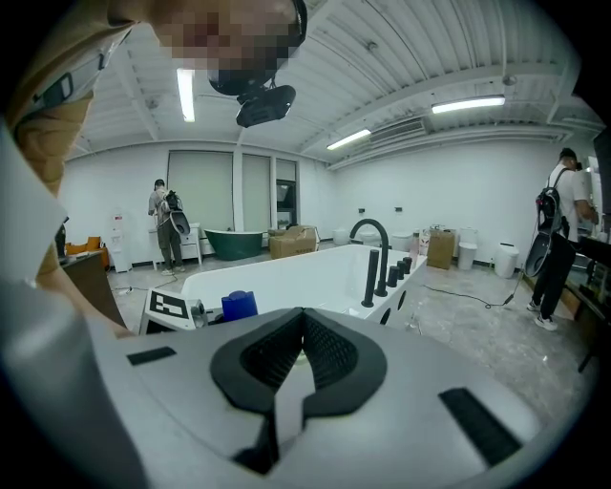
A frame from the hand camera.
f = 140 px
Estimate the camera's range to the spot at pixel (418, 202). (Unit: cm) Around 282.5 cm.
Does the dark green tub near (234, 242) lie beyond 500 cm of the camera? No
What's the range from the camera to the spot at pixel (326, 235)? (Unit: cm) About 502.8 cm.
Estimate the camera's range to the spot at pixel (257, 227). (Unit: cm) Roughly 388.3 cm.
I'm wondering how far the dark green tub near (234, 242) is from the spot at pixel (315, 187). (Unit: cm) It's about 308.1 cm.
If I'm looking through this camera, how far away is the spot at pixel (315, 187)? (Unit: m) It's about 4.554 m away.
